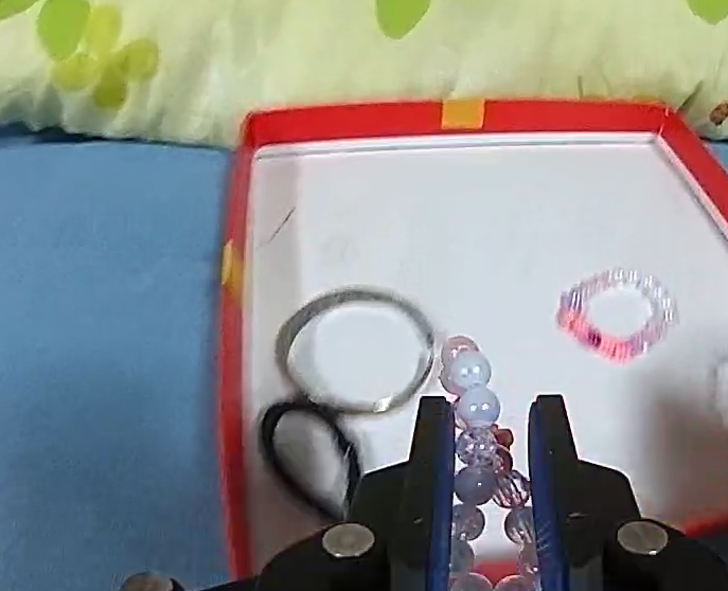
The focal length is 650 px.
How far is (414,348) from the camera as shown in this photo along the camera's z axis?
10.75 inches

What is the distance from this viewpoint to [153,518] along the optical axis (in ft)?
0.730

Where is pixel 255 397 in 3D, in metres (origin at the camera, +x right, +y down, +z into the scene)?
(-0.043, 0.040, 0.251)

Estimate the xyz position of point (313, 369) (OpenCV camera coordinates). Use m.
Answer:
(-0.021, 0.030, 0.265)

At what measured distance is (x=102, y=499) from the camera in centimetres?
22.6

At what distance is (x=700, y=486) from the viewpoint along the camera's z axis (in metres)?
0.222

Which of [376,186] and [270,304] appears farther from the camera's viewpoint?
[376,186]

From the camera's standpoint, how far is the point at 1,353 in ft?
0.893

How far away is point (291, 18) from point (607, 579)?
0.341 m

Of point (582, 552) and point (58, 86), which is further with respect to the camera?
point (58, 86)

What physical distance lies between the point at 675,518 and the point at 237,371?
0.176m

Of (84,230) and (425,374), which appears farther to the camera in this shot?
(84,230)

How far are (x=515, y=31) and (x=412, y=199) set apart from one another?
0.392ft

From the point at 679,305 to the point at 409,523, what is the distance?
247 mm

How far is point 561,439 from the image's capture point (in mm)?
105

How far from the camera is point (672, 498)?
0.721 feet

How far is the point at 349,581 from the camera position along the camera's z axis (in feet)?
0.260

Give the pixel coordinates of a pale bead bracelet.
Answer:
[478, 433]
